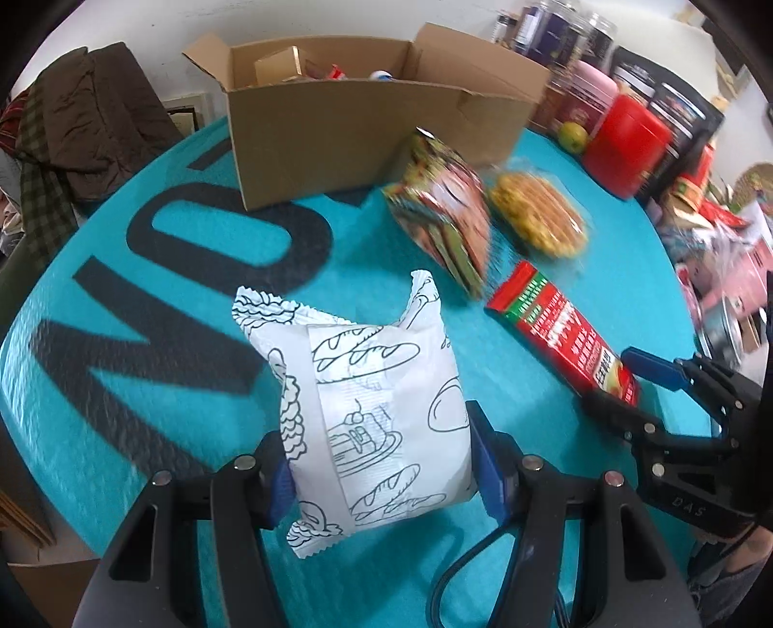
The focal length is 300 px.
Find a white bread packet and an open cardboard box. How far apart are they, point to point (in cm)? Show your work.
White bread packet: at (372, 401), depth ~ 7.9 cm
Open cardboard box: at (357, 131), depth ~ 14.9 cm
Gap across the image ~ 13.8 cm
Depth gap = 14.9 - 7.9 = 7.0 cm
Straight-line distance = sqrt(gap across the image**2 + depth gap**2) = sqrt(13.8**2 + 7.0**2) = 15.5 cm
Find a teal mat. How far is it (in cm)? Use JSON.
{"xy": [145, 387], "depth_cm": 11.0}
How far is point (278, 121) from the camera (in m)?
0.12
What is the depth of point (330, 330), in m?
0.09
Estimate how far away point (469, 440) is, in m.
0.09
